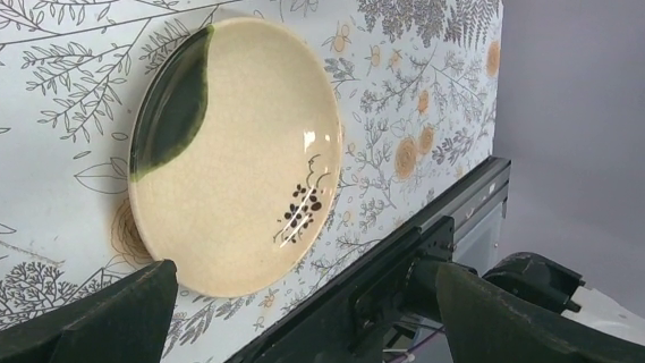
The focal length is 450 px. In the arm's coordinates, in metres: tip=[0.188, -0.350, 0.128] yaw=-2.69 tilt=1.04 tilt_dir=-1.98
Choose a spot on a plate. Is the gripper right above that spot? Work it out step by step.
Plate: at (236, 146)
Where the gripper would land: (146, 224)
Gap right in the image ≈ 0.066 m
Gap up in the image ≈ 0.028 m
Image right, in the arm's axes = (cos(yaw), sin(yaw)) = (cos(-2.69), sin(-2.69)) = (-0.900, -0.436)
Image up, in the arm's axes = (-sin(yaw), cos(yaw)) = (0.436, -0.900)
Move = gap right × image right + gap up × image up = 0.066 × (-0.900, -0.436) + 0.028 × (0.436, -0.900) = (-0.047, -0.054) m
New position = tip + move = (0.188, -0.350) + (-0.047, -0.054) = (0.141, -0.404) m
Distance to move = √((-0.047)² + (-0.054)²) = 0.072 m
Lined up (within 0.02 m)? 0.072 ≥ 0.02, so no
